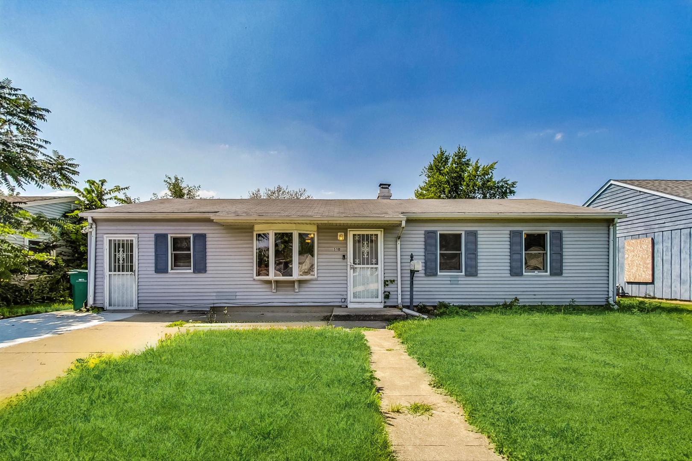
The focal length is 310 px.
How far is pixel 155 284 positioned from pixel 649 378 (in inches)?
401

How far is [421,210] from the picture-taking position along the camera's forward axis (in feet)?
30.8

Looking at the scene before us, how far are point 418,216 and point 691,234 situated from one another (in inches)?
383

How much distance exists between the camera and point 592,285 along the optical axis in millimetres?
9125

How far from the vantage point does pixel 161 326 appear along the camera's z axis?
6.74 m

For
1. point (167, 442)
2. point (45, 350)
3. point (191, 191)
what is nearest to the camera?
point (167, 442)

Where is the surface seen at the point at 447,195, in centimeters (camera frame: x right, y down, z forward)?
(843, -288, 2553)

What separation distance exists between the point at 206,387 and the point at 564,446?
10.3 ft

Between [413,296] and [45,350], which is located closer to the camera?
[45,350]

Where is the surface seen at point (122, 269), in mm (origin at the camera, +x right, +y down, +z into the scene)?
(-6281, 1100, 8680)

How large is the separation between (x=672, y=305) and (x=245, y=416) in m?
13.1

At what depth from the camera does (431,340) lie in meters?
5.20

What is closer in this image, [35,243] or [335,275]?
[335,275]

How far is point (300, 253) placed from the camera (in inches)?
335

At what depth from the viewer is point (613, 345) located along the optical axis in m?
4.92

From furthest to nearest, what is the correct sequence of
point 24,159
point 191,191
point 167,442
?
point 191,191 > point 24,159 > point 167,442

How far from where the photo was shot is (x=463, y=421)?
8.79 feet

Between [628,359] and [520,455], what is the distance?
3.35 meters

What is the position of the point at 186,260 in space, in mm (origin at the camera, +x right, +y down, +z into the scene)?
(-4559, 863, 8836)

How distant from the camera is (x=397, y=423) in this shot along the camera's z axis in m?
2.65

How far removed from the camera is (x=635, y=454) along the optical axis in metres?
2.12

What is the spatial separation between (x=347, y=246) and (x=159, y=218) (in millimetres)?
5262

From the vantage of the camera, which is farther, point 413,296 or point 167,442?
point 413,296
